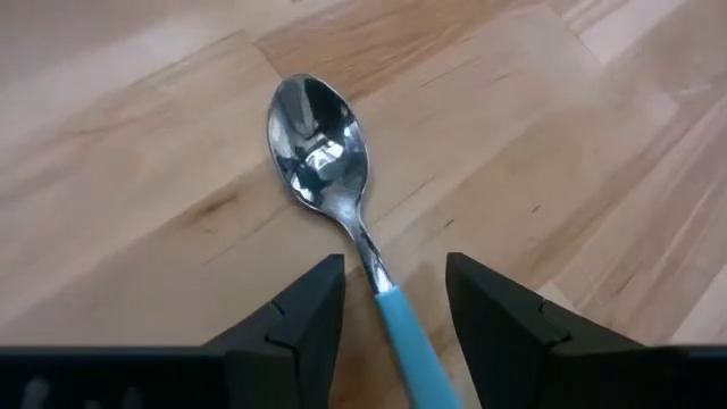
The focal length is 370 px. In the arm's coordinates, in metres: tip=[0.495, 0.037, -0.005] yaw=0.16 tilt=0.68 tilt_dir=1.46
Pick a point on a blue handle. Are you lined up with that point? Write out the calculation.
Blue handle: pixel (411, 352)
Where the gripper would land if it went straight down: (400, 271)
Offset right in the picture ≈ -0.001 m
Offset up in the picture ≈ -0.022 m
Picture right, in the arm's axes = (cos(yaw), sin(yaw)) = (cos(0.16), sin(0.16)) = (0.987, 0.159)
Picture up, in the arm's axes = (-sin(yaw), cos(yaw)) = (-0.159, 0.987)
Move = offset right * picture right + offset up * picture up = -0.001 * (0.987, 0.159) + (-0.022) * (-0.159, 0.987) = (0.003, -0.022) m
Target = tip + move = (0.495, 0.037) + (0.003, -0.022) = (0.498, 0.015) m
Length of the move = sqrt(0.003^2 + (-0.022)^2) = 0.022 m
Lined up (within 0.02 m)? 0.022 >= 0.02, so no
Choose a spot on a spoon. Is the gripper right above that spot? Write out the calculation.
Spoon: pixel (340, 216)
Where the gripper would land if it went straight down: (400, 271)
Offset right in the picture ≈ -0.019 m
Offset up in the picture ≈ 0.014 m
Picture right, in the arm's axes = (cos(yaw), sin(yaw)) = (cos(0.16), sin(0.16)) = (0.987, 0.159)
Picture up, in the arm's axes = (-sin(yaw), cos(yaw)) = (-0.159, 0.987)
Move = offset right * picture right + offset up * picture up = -0.019 * (0.987, 0.159) + 0.014 * (-0.159, 0.987) = (-0.021, 0.011) m
Target = tip + move = (0.495, 0.037) + (-0.021, 0.011) = (0.474, 0.048) m
Length of the move = sqrt((-0.021)^2 + 0.011^2) = 0.024 m
Lined up (within 0.02 m)? 0.024 >= 0.02, so no
